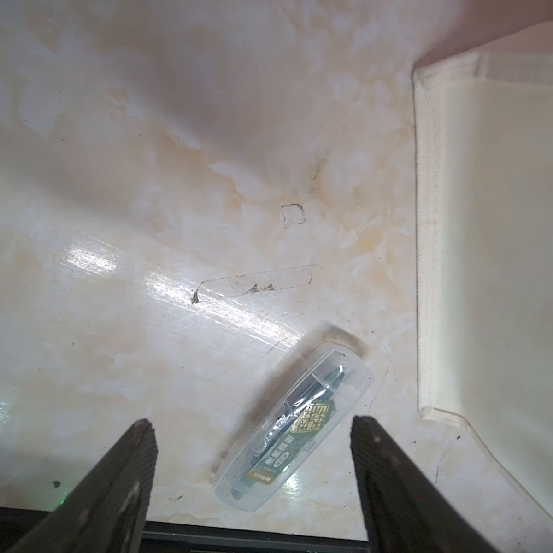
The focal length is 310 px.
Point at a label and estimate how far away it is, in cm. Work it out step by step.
Pixel: (318, 411)
Endpoints: (257, 481), (330, 399)
Span in pixels = sqrt((330 - 257)^2 + (481 - 399)^2) = 110 px
True span ≈ 7.2 cm
Distance from the camera = focal length * true span / span in pixels = 310 * 7.2 / 110 = 20.3 cm
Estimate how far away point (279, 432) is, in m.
0.193
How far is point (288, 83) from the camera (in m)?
0.137
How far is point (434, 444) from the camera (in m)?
0.267
